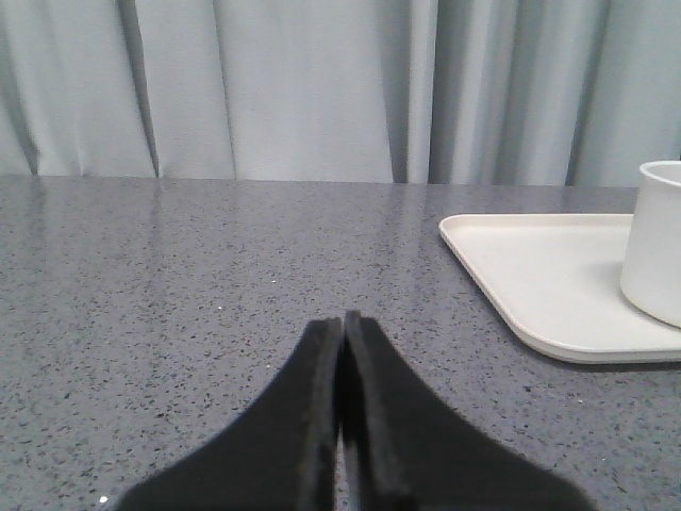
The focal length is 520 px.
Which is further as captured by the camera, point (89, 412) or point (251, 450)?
point (89, 412)

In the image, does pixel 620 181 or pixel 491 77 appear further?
pixel 620 181

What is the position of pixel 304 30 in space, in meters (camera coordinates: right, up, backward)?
(-0.039, 0.215, -0.558)

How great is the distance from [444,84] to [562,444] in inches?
18.12

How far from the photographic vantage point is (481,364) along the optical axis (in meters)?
0.278

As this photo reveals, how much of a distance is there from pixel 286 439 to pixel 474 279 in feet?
1.062

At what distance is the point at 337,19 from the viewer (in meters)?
0.556

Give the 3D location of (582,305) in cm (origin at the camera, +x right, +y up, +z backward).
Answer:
(15.7, -4.8, -34.2)

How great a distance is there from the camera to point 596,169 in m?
0.653

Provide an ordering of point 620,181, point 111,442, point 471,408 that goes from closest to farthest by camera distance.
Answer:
point 111,442, point 471,408, point 620,181

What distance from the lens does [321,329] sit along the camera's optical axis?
11.2 cm

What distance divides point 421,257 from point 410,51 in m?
0.276

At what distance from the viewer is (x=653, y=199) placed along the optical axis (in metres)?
0.310

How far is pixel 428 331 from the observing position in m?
0.307

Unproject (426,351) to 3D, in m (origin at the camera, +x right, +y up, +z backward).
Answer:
(0.047, -0.066, -0.287)

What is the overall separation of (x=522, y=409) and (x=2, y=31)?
0.603 meters

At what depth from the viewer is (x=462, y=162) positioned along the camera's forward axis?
63.0 cm

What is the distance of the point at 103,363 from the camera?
0.268 metres

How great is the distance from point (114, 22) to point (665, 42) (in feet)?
1.955

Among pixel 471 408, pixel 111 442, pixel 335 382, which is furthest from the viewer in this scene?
pixel 471 408

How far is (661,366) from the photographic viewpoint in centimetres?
28.2

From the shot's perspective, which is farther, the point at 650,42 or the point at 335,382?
the point at 650,42

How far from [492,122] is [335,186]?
20.6 centimetres
